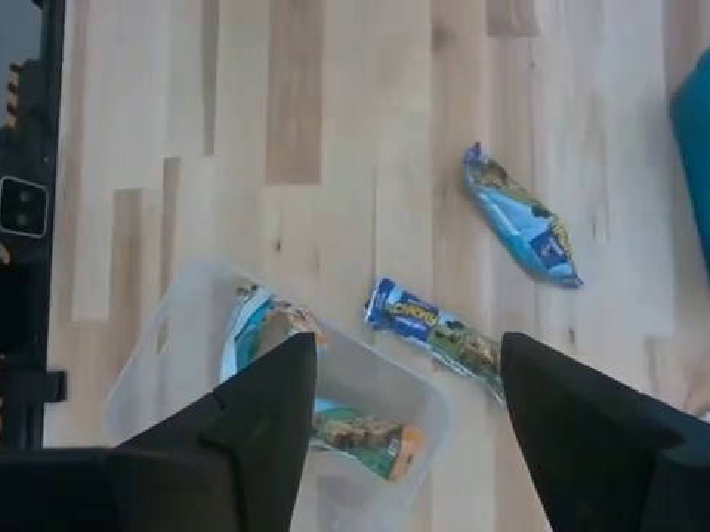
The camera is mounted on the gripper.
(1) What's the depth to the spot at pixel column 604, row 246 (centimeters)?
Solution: Estimated at 35.3 centimetres.
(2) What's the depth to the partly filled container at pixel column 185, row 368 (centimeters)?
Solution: Estimated at 38.7 centimetres.
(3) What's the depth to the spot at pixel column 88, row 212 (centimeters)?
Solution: Estimated at 40.9 centimetres.
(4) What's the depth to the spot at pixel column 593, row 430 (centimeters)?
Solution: Estimated at 7.0 centimetres.
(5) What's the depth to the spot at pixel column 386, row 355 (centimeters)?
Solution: Estimated at 36.7 centimetres.
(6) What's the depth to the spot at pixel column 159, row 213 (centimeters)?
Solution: Estimated at 40.1 centimetres.
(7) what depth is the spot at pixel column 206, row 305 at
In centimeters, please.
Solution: I'd say 39.0 centimetres.
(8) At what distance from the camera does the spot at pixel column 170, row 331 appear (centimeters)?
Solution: It's about 39.2 centimetres away.
